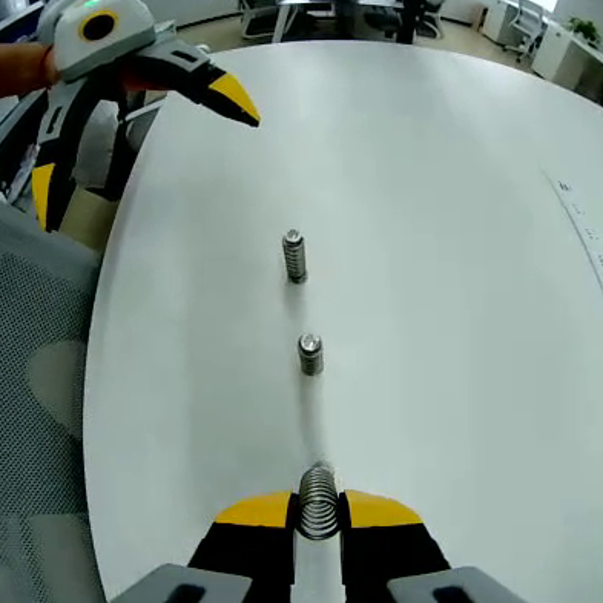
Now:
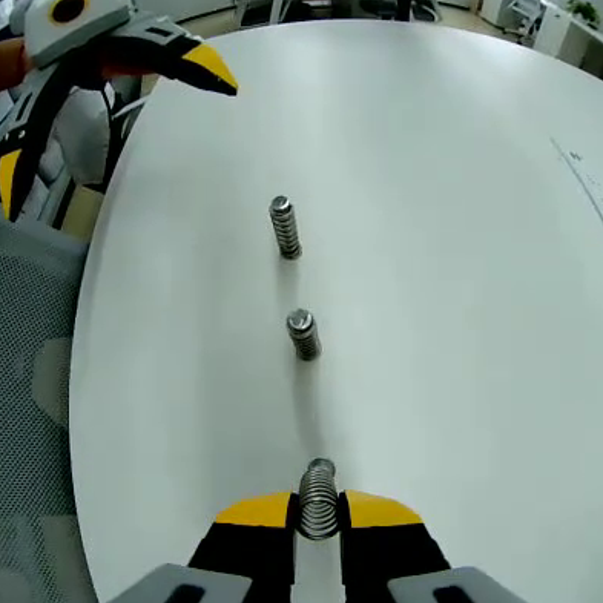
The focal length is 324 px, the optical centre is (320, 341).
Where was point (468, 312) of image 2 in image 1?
[456, 334]
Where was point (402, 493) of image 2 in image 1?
[401, 494]
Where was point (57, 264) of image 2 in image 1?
[71, 273]
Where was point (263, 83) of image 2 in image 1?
[272, 104]
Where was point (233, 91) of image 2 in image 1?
[256, 122]
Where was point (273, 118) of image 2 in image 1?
[282, 142]
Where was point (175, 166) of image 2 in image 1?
[188, 183]
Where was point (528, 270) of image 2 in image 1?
[513, 296]
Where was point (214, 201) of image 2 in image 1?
[225, 222]
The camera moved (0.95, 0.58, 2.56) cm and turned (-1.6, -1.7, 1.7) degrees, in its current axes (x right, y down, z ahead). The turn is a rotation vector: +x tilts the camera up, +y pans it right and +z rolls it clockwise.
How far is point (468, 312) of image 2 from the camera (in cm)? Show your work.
Same point in image 1: (456, 334)
Lens distortion: too large to triangulate
Estimated depth ≈ 22.2 cm
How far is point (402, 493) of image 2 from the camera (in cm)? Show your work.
Same point in image 1: (401, 494)
Lens distortion: too large to triangulate
Estimated depth ≈ 18.9 cm
